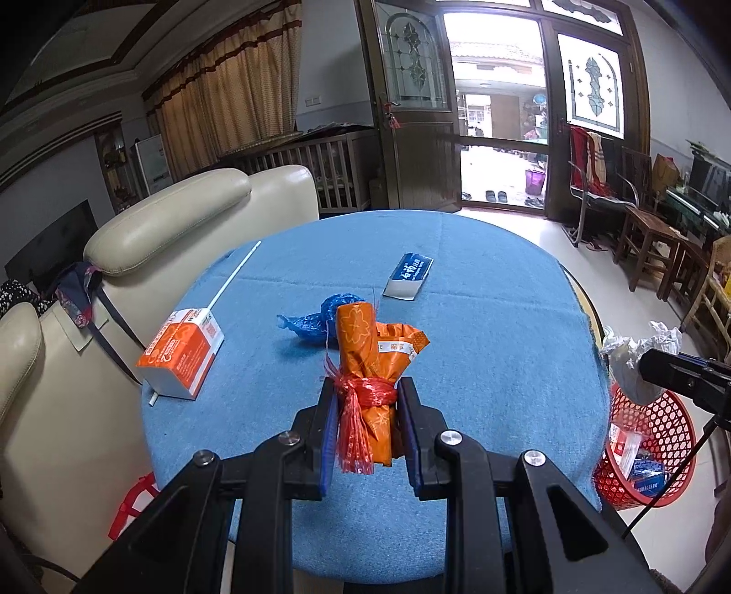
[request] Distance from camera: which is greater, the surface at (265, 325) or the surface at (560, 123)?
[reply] The surface at (560, 123)
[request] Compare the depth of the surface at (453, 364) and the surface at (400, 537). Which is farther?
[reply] The surface at (453, 364)
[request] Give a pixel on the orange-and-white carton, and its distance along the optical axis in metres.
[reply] (182, 359), 0.318 meters
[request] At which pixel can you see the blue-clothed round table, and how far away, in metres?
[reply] (480, 365), 0.329 meters
